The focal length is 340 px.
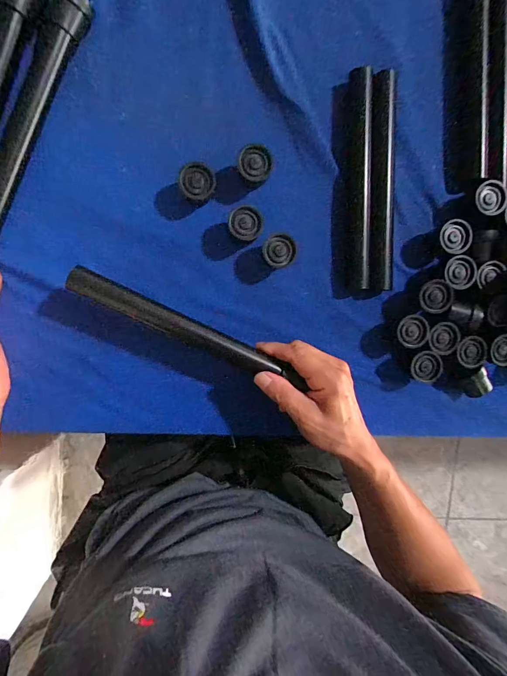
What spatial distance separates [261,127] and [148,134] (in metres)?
0.117

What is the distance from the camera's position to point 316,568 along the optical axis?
13.29 inches

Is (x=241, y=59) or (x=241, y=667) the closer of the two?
(x=241, y=667)

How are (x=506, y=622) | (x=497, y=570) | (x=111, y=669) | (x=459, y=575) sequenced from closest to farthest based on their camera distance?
(x=111, y=669) < (x=506, y=622) < (x=459, y=575) < (x=497, y=570)

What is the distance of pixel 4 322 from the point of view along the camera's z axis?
349 mm

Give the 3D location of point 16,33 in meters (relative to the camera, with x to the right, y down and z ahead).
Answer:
(-0.216, -0.277, 0.311)

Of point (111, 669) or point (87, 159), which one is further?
point (87, 159)

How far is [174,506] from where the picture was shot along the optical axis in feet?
1.276

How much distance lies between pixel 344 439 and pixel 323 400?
4.6 centimetres

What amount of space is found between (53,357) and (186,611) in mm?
269

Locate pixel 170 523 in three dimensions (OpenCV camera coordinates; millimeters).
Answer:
(-89, 198, 364)

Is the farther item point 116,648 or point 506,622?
point 506,622

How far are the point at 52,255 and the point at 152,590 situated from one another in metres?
0.322

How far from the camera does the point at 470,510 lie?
1.226 metres

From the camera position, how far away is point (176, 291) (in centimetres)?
37.4

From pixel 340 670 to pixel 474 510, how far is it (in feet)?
4.289

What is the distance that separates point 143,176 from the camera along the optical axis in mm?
355

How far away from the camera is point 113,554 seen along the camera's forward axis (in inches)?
13.93

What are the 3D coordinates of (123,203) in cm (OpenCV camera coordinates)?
(-13.5, -13.9, 35.5)

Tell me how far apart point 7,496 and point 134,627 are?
781mm

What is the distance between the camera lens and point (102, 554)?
0.357 m

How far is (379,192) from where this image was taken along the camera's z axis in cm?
35.7

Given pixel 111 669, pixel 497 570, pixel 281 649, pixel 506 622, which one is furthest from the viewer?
pixel 497 570
